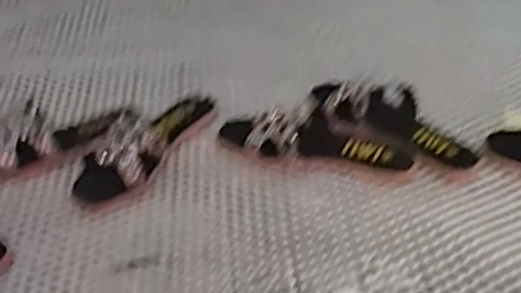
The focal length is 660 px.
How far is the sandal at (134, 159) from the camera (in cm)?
82.3
